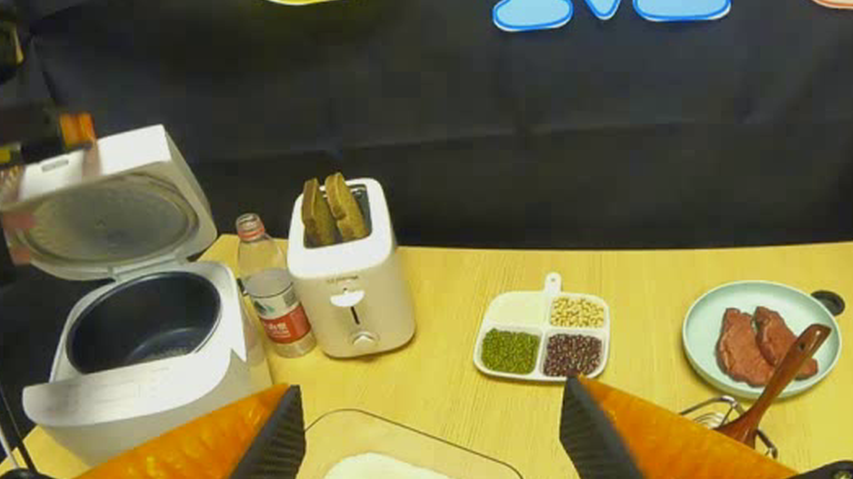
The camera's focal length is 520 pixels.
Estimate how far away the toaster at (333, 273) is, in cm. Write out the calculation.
Actual size ≈ 11.6 cm
Edges: (296, 283), (400, 257)
Size in the image = √((400 - 296)² + (283 - 257)²) = 107 px
Distance = focal length · actual size / size in the image = 520 · 11.6 / 107 = 56.4 cm
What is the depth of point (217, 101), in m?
0.80
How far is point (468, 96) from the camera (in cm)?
74.0
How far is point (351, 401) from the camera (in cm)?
53.4
